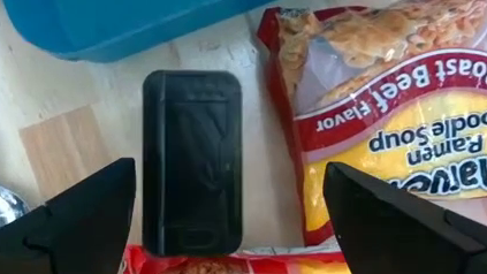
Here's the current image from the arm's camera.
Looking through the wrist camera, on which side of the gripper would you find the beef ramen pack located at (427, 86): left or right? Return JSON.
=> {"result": "right"}
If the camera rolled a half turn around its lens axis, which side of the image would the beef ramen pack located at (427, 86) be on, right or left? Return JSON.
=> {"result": "left"}
